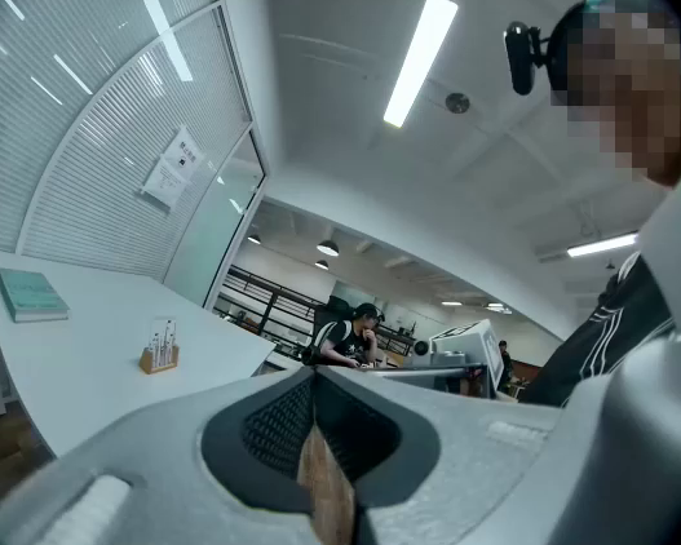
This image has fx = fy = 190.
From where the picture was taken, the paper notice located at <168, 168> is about 83.7 cm away.
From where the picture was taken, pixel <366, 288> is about 492.8 cm away.
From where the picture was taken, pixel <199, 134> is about 96.5 cm away.
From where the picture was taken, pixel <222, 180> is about 152.1 cm away.
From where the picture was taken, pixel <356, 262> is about 499.6 cm away.
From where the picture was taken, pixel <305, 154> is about 260.4 cm away.
